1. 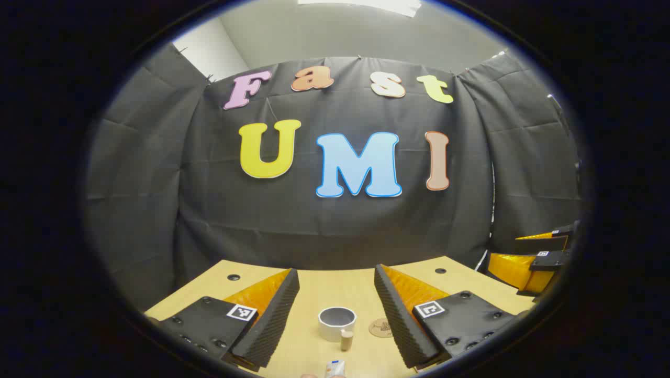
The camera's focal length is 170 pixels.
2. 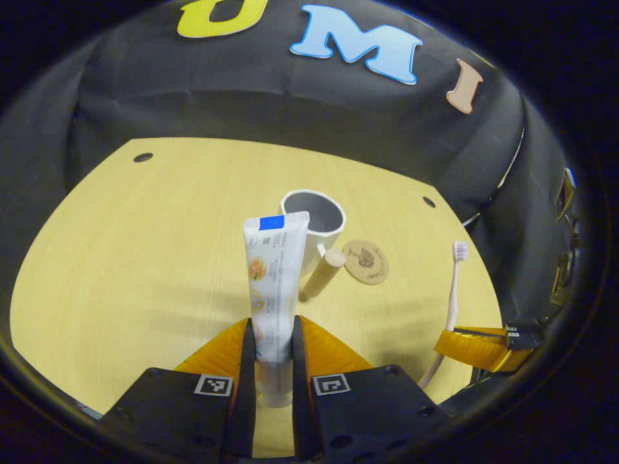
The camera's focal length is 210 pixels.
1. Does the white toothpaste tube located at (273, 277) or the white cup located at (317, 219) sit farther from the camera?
white cup
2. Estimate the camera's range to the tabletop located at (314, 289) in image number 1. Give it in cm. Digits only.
47.3
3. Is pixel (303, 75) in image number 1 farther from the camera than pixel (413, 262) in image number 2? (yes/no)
Yes
